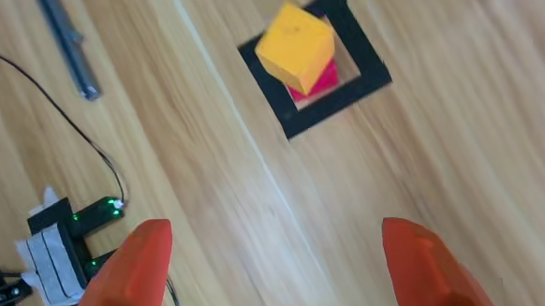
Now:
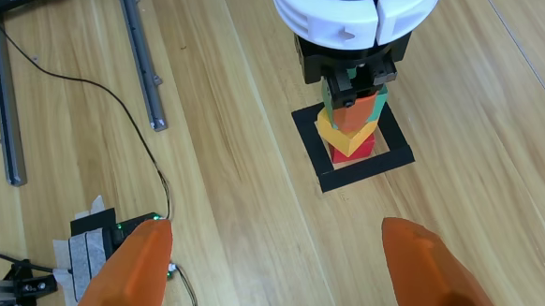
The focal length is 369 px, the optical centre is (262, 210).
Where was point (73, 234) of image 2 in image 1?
[32, 233]
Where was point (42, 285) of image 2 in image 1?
[16, 291]
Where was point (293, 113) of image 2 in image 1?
[240, 47]
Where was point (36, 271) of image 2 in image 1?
[6, 278]
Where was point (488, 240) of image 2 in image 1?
[489, 164]
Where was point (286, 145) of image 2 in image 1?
[237, 89]
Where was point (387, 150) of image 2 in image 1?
[357, 73]
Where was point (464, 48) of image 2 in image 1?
out of view
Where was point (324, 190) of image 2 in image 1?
[289, 136]
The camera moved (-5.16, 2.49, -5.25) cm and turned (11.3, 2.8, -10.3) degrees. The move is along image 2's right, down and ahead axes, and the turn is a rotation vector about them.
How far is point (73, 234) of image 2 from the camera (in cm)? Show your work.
In image 1: (32, 233)
Lens distortion: small
Without the rotation = (32, 233) rotated by (-11.3, -2.8, 10.3) degrees = (-6, 263)
Parallax in x = -6 − 73 = -79 px
Pixels from centre = -6 − 262 = -268 px
Depth = (focal length × move right − pixels from centre × move ahead) / parallax = (369 × (-5.16) − (-268) × (-5.25)) / (-79) = (-1904.04 − 1407) / (-79) = -3311.04 / (-79) = 41.9 cm
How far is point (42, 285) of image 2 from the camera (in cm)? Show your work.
In image 1: (16, 291)
Lens distortion: small
Without the rotation = (16, 291) rotated by (-11.3, -2.8, 10.3) degrees = (-44, 323)
Parallax in x = -44 − 42 = -86 px
Pixels from centre = -44 − 262 = -306 px
Depth = (focal length × move right − pixels from centre × move ahead) / parallax = (369 × (-5.16) − (-306) × (-5.25)) / (-86) = (-1904.04 − 1606.5) / (-86) = -3510.54 / (-86) = 40.8 cm
